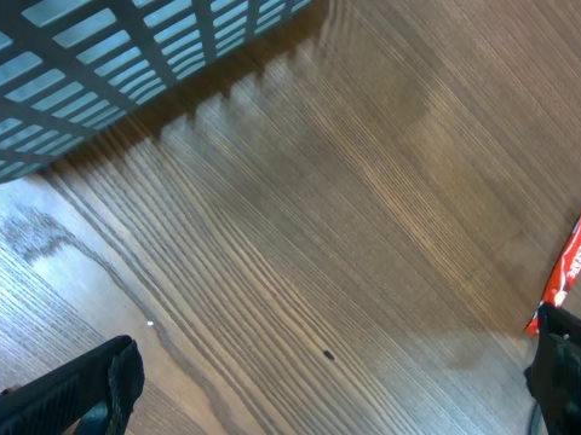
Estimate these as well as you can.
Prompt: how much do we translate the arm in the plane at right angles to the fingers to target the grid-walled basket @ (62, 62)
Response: Slide 5.0 inches left and 2.3 inches up.

